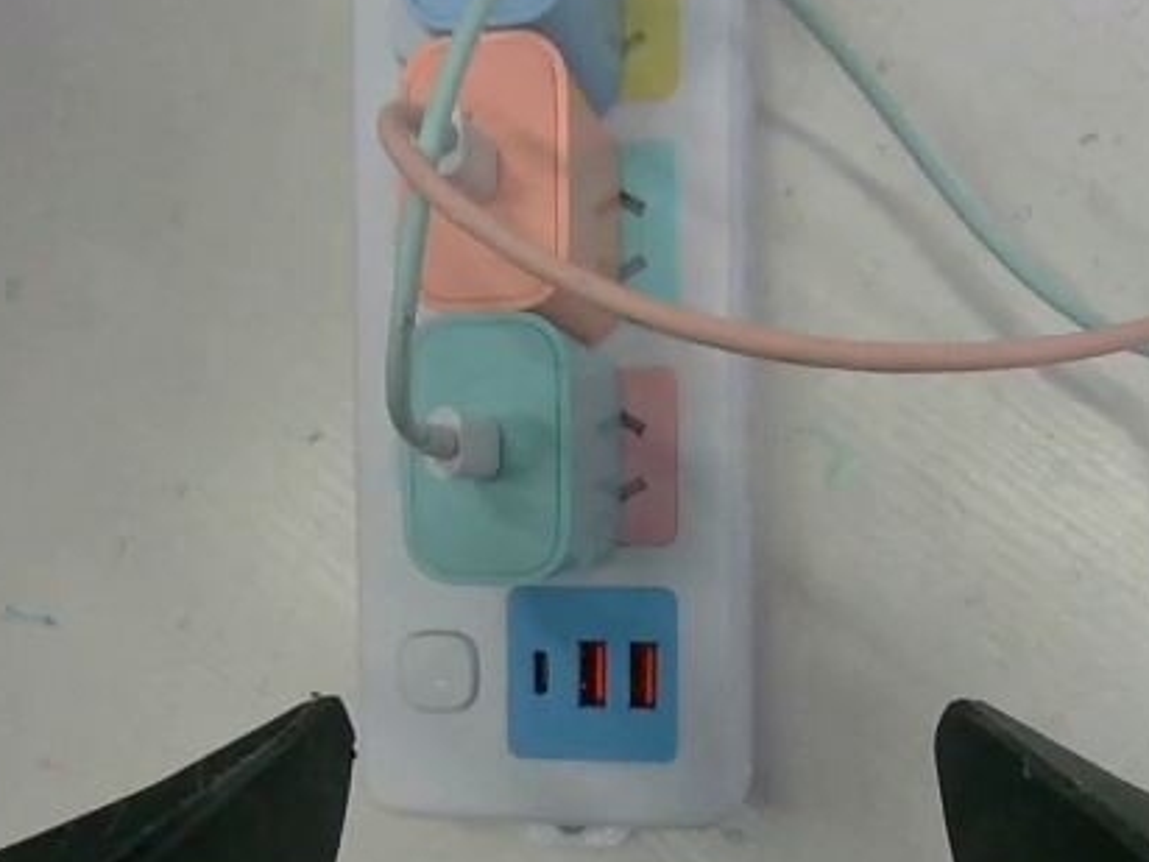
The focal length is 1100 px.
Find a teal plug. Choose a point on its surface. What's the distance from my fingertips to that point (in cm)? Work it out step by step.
Where the fingertips would meet: pixel (642, 730), depth ≈ 14.9 cm
Teal plug: pixel (534, 523), depth ≈ 17.4 cm
Forward = object depth - fingertip depth = 17.4 - 14.9 = 2.5 cm
Right of the fingertips ≈ -1.7 cm
Down from the fingertips ≈ -3.0 cm
Straight-line distance = sqrt(forward^2 + right^2 + down^2) = sqrt(2.5^2 + (-1.7)^2 + (-3.0)^2) = 4.3 cm
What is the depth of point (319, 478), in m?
0.25
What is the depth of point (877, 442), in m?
0.23
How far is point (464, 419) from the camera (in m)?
0.16
